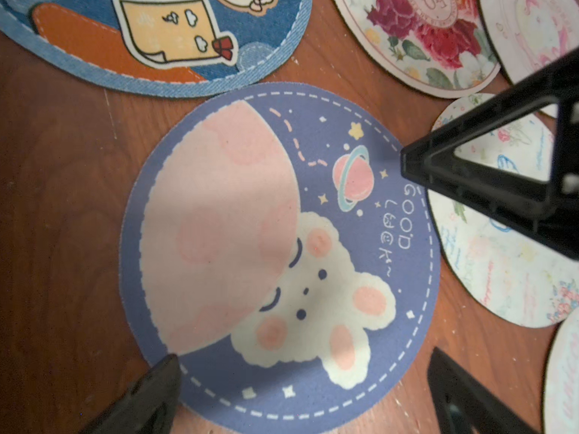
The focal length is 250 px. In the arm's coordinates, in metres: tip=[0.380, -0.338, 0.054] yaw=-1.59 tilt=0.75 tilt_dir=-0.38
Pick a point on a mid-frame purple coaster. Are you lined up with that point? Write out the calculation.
Mid-frame purple coaster: at (284, 238)
Spot straight below the gripper: (284, 337)
Error right in the image ~ -0.001 m
Error up in the image ~ 0.048 m
Image right, in the arm's axes = (cos(yaw), sin(yaw)) = (cos(-1.59), sin(-1.59)) = (-0.019, -1.000)
Image up, in the arm's axes = (-sin(yaw), cos(yaw)) = (1.000, -0.019)
Move = error right * image right + error up * image up = -0.001 * (-0.019, -1.000) + 0.048 * (1.000, -0.019) = (0.048, 0.000) m
New position = tip + move = (0.380, -0.338) + (0.048, 0.000) = (0.428, -0.338) m
Distance to move = sqrt(0.048**2 + 0.000**2) = 0.048 m
Lined up (within 0.02 m)? 0.048 >= 0.02, so no
